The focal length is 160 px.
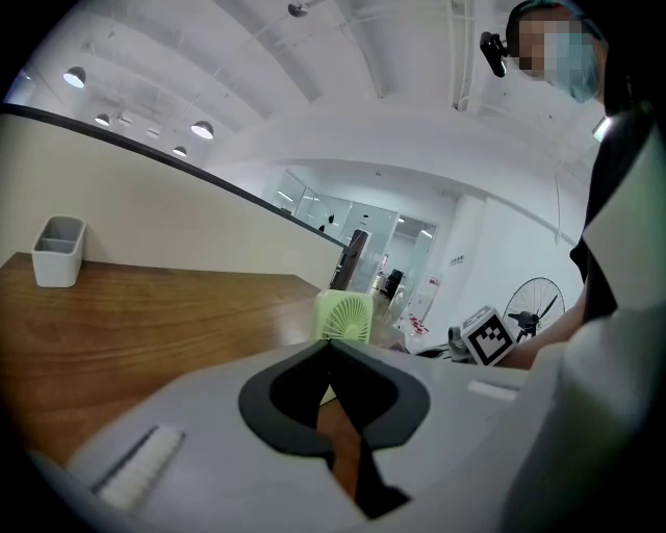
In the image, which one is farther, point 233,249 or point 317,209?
point 317,209

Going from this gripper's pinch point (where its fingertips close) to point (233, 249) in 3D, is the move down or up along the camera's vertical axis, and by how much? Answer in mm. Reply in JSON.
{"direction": "up", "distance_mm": 104}

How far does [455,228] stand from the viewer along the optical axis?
2.48 m

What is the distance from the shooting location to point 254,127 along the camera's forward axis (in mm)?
3193

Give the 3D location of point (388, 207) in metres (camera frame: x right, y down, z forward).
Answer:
(1.412, -1.351, 3.499)

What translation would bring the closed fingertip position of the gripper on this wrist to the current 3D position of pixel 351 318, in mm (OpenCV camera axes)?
(22, 22, 101)

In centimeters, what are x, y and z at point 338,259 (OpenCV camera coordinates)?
(7.5, -3.6, 129.0)

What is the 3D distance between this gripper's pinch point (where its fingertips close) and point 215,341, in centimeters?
23.2

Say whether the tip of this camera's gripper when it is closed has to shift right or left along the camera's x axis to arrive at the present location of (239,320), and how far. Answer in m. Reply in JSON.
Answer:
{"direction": "left", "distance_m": 0.198}

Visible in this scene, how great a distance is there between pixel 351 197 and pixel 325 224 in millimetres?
1021

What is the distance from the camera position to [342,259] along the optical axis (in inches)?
66.80

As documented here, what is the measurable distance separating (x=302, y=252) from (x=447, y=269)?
237.1cm

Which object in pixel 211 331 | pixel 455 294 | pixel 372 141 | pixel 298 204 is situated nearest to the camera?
pixel 211 331

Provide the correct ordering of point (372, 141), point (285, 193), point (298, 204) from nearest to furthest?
point (372, 141)
point (285, 193)
point (298, 204)

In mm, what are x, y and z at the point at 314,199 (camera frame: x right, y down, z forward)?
(-443, -1948, 4499)

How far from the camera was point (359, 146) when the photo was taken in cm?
190.0

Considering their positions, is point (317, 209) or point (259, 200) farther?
point (317, 209)

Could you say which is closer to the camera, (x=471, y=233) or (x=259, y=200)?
(x=259, y=200)

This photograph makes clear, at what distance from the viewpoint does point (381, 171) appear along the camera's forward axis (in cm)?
190.1

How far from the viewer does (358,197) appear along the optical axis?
3818 millimetres

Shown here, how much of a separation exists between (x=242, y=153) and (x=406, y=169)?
3881 millimetres

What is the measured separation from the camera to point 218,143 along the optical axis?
11.652ft

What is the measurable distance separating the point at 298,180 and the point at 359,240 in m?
3.13

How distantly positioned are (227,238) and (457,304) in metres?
1.93

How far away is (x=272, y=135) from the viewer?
2796mm

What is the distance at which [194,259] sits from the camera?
37.9 cm

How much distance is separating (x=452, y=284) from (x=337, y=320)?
7.077 ft
